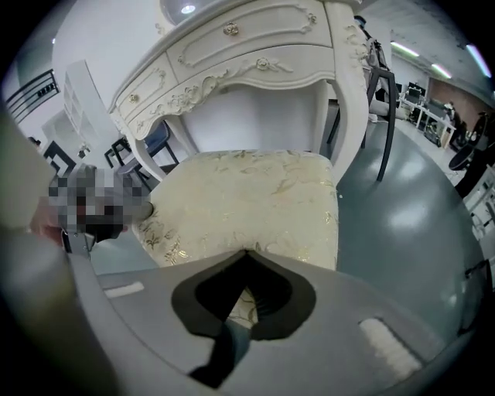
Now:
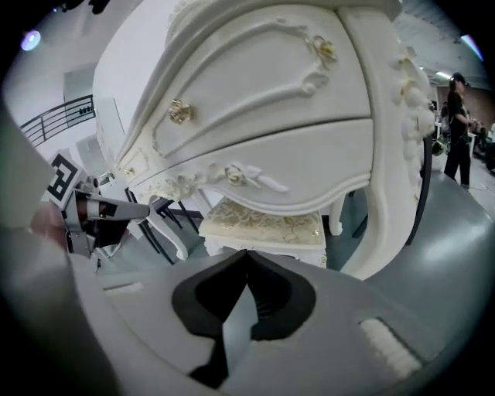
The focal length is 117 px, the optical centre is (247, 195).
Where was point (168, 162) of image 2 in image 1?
[195, 70]
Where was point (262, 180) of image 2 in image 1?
[279, 65]
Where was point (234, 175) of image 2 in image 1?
[264, 62]
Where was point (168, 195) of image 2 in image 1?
[184, 104]
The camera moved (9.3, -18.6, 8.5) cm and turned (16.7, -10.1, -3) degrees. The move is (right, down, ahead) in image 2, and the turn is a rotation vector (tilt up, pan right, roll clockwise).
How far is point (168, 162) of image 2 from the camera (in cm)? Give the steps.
Same point in image 1: (195, 70)
Lens distortion: too large to triangulate
Estimated depth ≈ 22.0 cm
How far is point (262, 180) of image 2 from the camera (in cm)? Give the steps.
Same point in image 1: (279, 65)
Lens distortion: too large to triangulate
Estimated depth ≈ 12.7 cm
